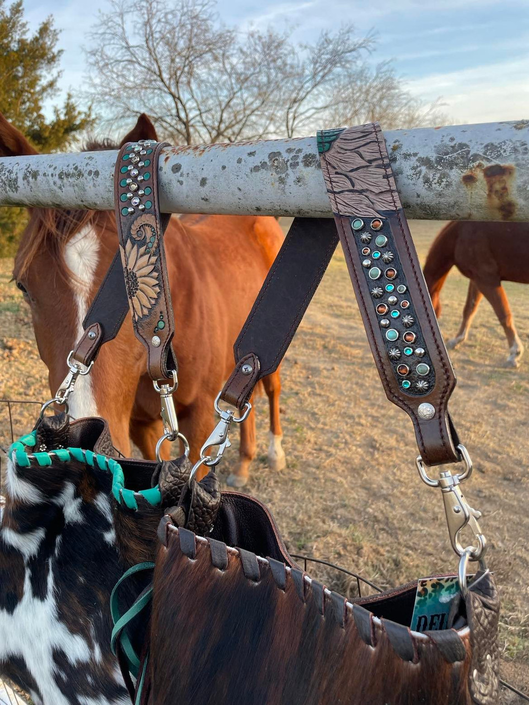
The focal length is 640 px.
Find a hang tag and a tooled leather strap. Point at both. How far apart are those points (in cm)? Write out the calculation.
Hang tag: pixel (433, 603), depth ≈ 47.8 cm
Tooled leather strap: pixel (373, 291), depth ≈ 51.5 cm
Difference across the image ≈ 23.8 cm
Depth difference = 51.5 - 47.8 = 3.7 cm
Total distance = √(difference across the image² + depth difference²) = √(23.8² + 3.7²) = 24.1 cm
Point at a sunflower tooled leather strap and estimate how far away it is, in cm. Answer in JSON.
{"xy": [144, 254], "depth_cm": 61.2}
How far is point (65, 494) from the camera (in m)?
0.62
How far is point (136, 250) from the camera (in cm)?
61.4
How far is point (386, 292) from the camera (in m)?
0.51
